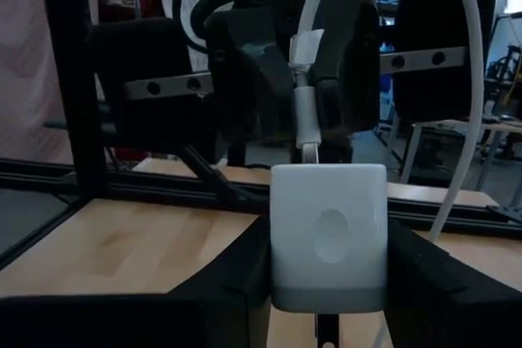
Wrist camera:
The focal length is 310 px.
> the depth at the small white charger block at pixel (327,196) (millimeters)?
88mm
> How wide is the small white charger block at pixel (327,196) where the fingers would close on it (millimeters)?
32mm
